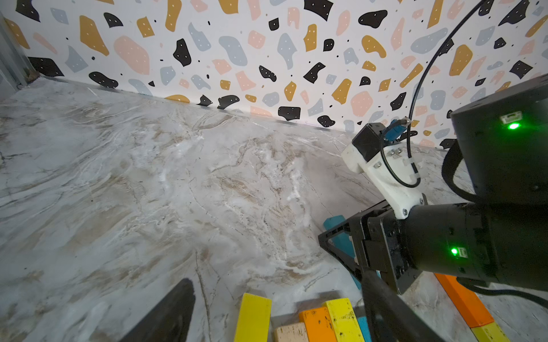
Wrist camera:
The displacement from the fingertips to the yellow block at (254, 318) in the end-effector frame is 2 cm left, 11 cm down and 4 cm forward.
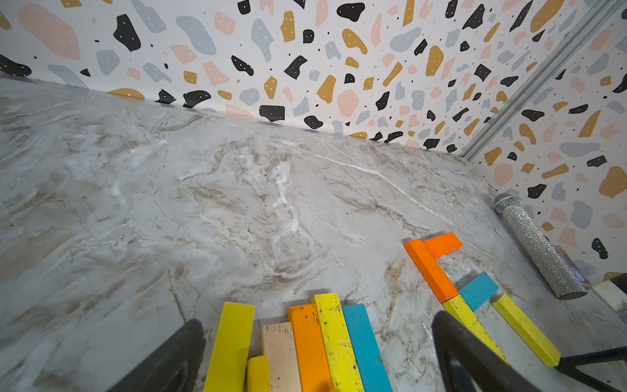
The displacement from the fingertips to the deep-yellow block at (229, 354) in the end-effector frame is 7 cm left, 10 cm down and 5 cm forward.
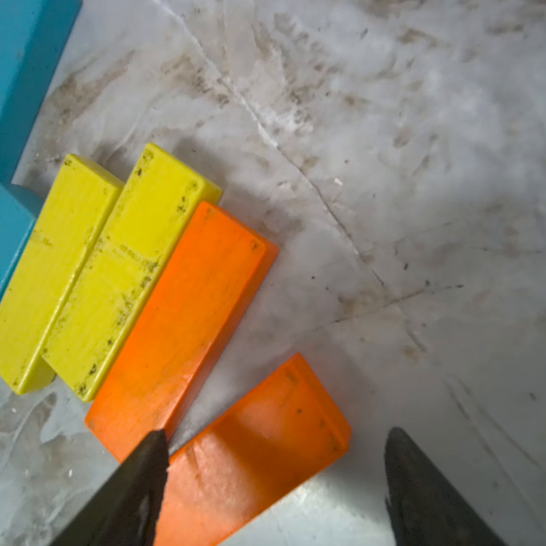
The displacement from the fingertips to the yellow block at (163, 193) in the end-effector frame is 4 cm left, 5 cm up and 5 cm forward.
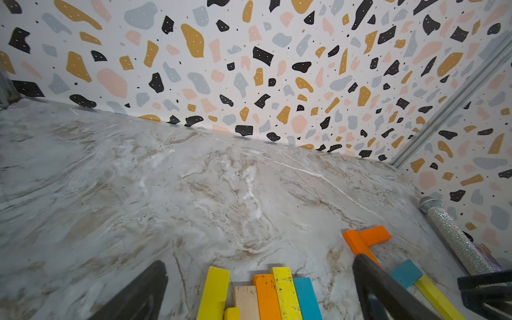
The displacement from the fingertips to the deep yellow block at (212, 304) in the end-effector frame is 5 cm left, 15 cm down and 6 cm forward.
